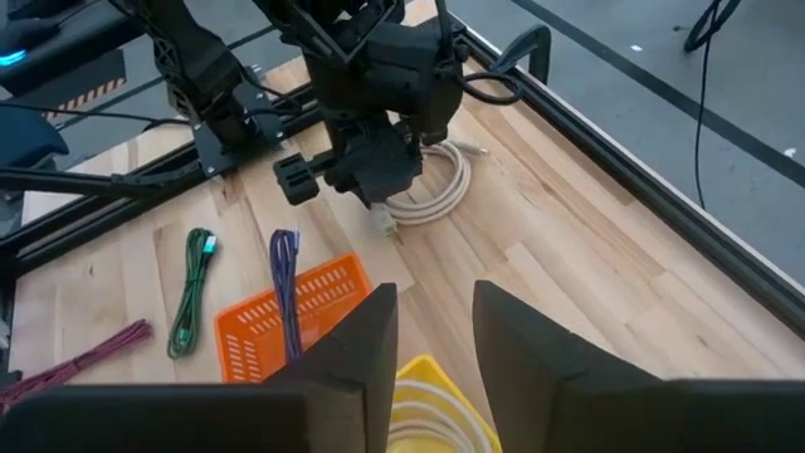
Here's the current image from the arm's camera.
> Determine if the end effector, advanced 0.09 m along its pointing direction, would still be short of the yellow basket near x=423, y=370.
Yes.
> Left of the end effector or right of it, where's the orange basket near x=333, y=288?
Left.
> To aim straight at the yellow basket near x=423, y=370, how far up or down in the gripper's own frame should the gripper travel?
0.173 m down.
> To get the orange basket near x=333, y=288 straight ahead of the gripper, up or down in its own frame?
Down.
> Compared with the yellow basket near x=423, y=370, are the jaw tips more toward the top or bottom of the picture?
Top.
